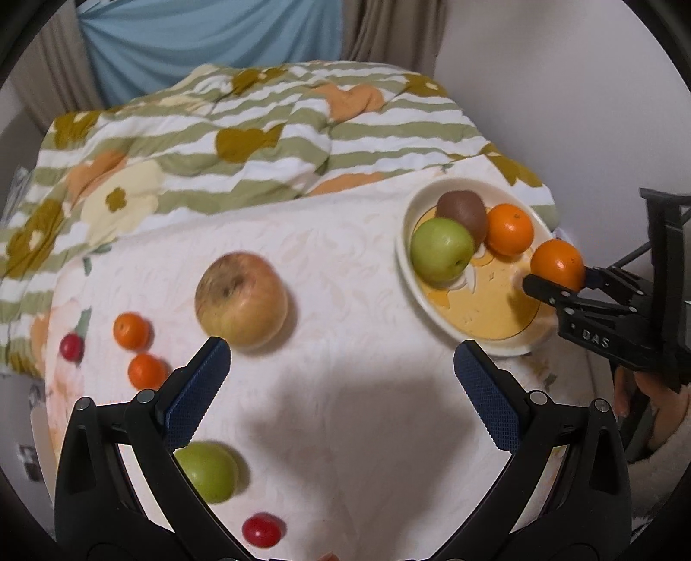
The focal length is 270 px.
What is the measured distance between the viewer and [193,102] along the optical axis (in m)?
0.67

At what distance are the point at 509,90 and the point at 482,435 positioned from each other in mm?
992

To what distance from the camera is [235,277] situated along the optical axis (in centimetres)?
16.8

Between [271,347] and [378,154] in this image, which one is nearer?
[271,347]

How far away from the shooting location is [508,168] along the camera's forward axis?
1.538 feet

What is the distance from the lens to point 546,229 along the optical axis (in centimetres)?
24.3

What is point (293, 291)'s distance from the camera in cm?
23.1

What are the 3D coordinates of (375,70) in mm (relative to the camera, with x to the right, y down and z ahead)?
(126, -795, 871)

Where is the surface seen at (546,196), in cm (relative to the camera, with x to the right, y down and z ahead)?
(44.7, -15.1, 45.0)

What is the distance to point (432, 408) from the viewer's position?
0.615 ft

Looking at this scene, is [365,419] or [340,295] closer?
[365,419]

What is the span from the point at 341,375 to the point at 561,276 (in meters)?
0.20

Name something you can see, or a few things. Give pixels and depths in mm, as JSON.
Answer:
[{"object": "striped floral quilt", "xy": [242, 143], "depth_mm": 551}, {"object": "small green apple", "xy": [212, 472], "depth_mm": 119}, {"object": "big yellow-red apple", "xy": [241, 299], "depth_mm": 162}]

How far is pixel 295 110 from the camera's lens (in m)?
0.60

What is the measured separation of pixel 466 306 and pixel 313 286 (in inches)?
5.60

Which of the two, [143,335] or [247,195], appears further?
[247,195]

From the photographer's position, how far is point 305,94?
65.7 cm

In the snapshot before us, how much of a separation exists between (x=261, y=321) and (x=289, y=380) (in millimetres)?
62
